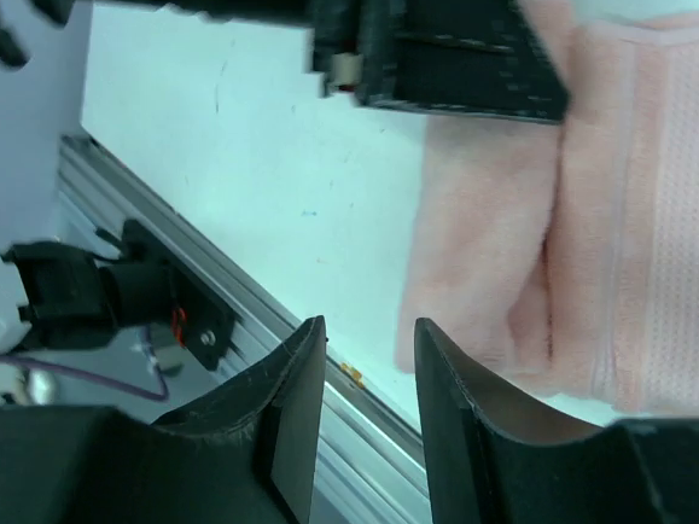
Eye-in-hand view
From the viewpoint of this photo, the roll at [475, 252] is 201 mm away.
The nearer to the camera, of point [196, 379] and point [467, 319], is point [467, 319].
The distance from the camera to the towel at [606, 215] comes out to 210 mm.
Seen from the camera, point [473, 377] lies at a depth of 93 mm.
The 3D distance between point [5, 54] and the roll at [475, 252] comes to 180 mm.
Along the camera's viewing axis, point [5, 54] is 155 mm out.
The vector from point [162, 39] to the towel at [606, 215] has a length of 431 mm.
